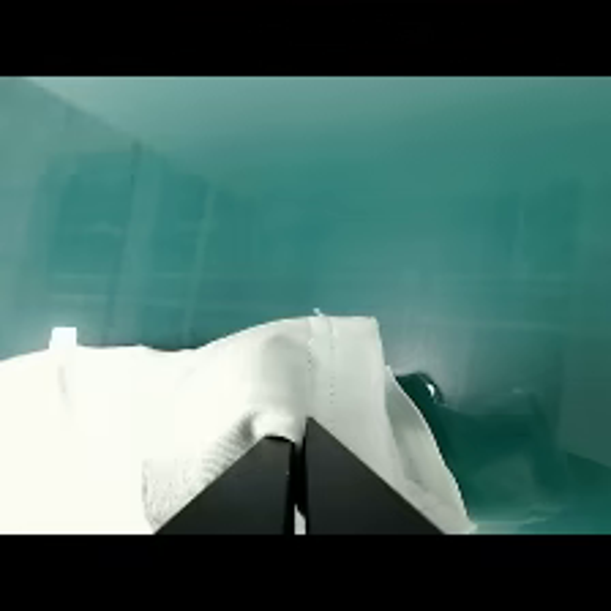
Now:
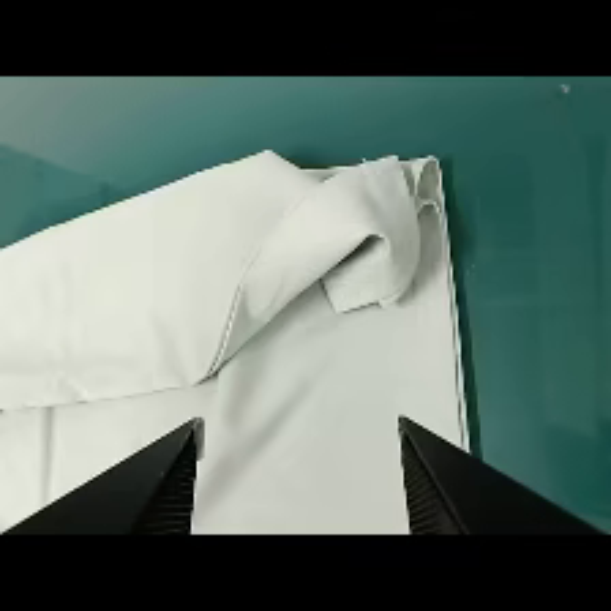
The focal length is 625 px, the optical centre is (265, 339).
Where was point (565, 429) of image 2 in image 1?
out of view
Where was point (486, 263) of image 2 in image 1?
out of view
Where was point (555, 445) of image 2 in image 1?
out of view
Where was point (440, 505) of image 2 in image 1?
on the gripper
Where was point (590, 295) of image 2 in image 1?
out of view
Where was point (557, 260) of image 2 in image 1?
out of view
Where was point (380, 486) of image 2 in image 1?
out of view
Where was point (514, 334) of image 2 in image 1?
out of view
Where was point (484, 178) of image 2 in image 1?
out of view
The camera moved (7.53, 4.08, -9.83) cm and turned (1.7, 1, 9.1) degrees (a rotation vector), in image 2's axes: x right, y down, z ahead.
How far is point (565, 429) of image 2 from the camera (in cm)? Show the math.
In image 1: out of view, so can't triangulate
Depth by eye ≈ 31.3 cm
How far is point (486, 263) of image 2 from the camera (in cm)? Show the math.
In image 1: out of view, so can't triangulate
Depth by eye ≈ 33.9 cm
